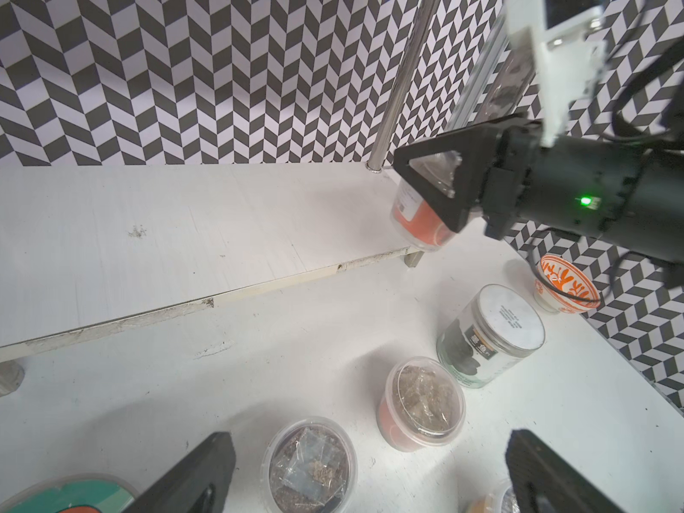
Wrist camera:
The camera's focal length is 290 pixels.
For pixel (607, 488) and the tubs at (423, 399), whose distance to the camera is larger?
Pixel (607, 488).

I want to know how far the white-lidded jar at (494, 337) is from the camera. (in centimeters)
29.2 centimetres.

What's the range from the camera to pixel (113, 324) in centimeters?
23.1 centimetres.

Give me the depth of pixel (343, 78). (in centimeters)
51.7 centimetres.

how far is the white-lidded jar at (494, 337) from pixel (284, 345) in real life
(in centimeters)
22.7 centimetres.

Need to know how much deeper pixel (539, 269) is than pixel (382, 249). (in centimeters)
10.7 centimetres.

